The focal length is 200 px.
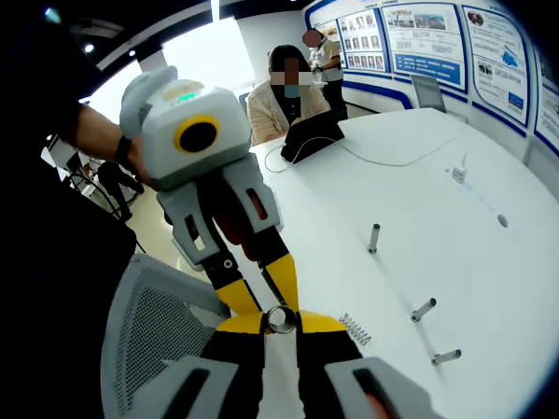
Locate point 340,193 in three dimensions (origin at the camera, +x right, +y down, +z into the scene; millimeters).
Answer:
(129, -35, 405)

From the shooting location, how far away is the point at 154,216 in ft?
6.868

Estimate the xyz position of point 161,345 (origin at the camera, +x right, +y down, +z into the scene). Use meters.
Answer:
(-0.152, 0.171, 0.172)

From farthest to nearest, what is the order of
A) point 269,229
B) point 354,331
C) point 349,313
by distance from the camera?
point 349,313 > point 354,331 > point 269,229

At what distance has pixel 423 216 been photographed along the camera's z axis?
11.99 inches

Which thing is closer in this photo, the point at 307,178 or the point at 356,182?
the point at 356,182

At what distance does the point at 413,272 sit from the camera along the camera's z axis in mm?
237

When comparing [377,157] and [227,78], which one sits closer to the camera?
[377,157]

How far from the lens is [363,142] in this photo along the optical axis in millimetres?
556

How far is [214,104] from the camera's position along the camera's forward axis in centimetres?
8.9

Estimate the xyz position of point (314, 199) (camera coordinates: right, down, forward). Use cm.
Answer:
(7.5, -2.2, 41.2)

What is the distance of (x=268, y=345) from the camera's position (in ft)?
0.713

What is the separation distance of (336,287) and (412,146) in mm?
502

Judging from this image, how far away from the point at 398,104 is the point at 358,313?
2931mm

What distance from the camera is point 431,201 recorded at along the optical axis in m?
0.323

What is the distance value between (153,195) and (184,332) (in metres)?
2.994

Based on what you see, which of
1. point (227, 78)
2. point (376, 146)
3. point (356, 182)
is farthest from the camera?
point (227, 78)

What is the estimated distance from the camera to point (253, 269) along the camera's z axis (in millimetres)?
318

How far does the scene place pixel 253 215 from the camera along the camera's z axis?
0.134 m

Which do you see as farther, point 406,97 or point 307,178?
point 406,97

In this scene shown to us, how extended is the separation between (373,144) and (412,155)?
127 mm

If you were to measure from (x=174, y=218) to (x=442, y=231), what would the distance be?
1.308 feet

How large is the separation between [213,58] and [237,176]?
13.899 feet
